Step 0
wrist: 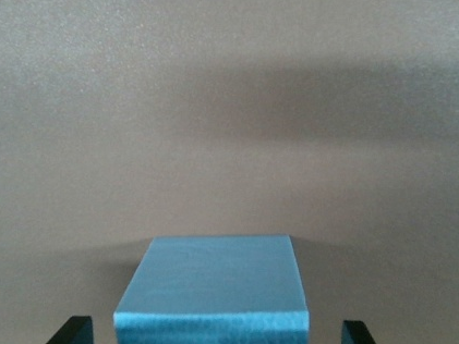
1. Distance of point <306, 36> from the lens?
0.165 m
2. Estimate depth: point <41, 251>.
0.186 m
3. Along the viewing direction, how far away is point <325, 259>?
0.184 m
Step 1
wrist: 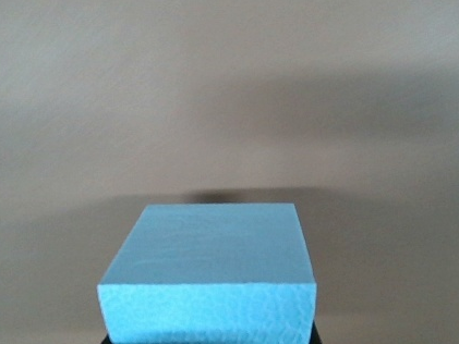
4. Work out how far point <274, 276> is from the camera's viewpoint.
0.123 m
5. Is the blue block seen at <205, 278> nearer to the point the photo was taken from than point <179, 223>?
yes
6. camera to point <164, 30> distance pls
0.201 m
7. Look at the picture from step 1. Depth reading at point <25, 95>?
0.207 m
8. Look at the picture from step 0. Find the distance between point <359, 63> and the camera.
0.166 m
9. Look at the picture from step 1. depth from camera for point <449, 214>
0.215 m
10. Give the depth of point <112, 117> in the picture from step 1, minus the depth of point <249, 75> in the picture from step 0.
0.040 m
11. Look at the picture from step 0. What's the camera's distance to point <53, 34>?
0.167 m
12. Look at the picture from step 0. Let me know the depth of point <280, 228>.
0.182 m
